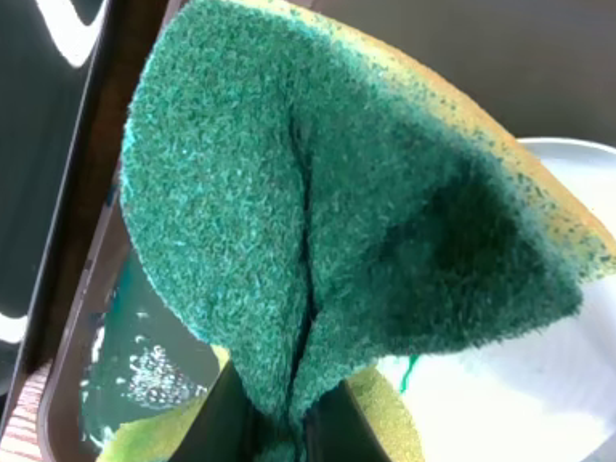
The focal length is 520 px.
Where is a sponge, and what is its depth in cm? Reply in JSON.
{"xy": [332, 191], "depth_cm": 7.8}
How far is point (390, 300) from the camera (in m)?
0.074
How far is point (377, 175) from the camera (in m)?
0.077
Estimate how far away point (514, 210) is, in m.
0.070
